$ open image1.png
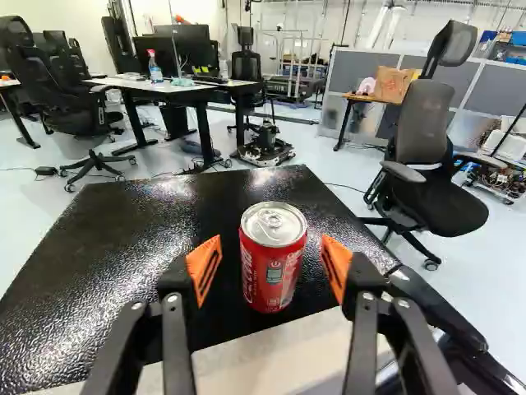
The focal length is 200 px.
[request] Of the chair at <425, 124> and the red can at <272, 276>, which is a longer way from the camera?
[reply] chair
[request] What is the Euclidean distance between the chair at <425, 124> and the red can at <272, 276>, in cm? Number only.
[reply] 135.7
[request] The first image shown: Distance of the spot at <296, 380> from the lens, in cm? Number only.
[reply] 15.8
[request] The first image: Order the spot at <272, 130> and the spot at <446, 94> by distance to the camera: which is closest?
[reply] spot at <446, 94>
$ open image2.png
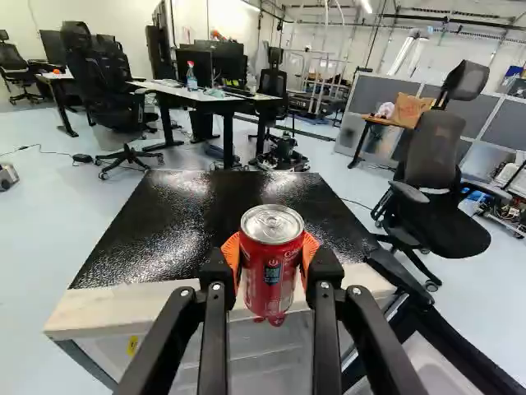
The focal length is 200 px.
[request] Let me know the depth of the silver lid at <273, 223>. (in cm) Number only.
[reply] 16.7
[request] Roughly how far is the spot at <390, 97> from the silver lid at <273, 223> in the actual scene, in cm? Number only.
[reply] 338.6
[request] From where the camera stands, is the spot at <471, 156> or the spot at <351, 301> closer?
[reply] spot at <351, 301>
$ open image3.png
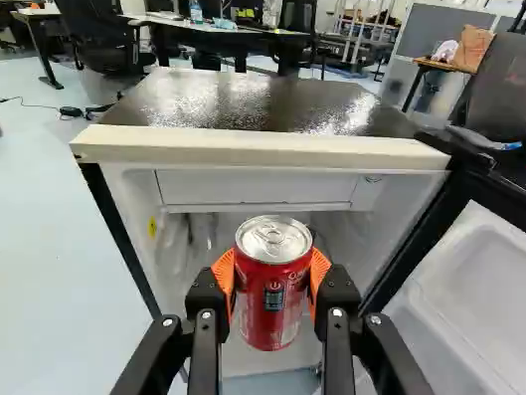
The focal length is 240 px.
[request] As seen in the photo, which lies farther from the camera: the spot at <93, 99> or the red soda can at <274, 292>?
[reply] spot at <93, 99>
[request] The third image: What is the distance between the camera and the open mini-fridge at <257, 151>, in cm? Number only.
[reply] 26.2
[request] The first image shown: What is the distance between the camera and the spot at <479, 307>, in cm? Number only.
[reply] 104.6
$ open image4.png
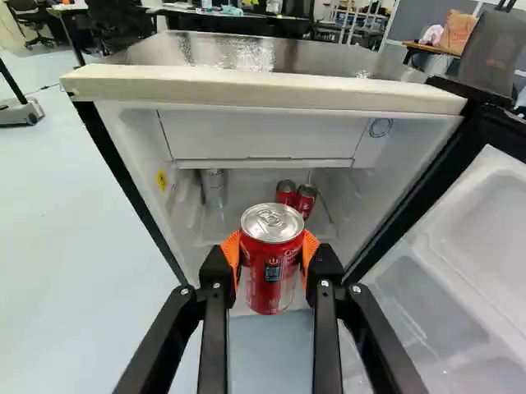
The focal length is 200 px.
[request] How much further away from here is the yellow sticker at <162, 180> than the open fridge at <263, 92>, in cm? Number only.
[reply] 10.4
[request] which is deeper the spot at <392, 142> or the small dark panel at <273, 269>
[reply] spot at <392, 142>
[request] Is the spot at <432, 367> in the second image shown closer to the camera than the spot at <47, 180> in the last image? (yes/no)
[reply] Yes
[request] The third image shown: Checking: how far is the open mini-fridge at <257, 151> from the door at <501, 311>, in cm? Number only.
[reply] 32.9
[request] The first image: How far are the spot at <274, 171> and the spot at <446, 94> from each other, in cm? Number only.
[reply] 123.9
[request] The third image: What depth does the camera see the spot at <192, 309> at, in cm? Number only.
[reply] 12.9
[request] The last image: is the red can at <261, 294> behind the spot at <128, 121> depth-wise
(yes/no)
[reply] No
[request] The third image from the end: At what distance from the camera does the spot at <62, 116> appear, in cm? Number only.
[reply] 255.3
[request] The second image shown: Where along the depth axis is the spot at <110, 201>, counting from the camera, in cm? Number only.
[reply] 159.6
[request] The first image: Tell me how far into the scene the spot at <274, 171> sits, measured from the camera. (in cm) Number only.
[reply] 45.4
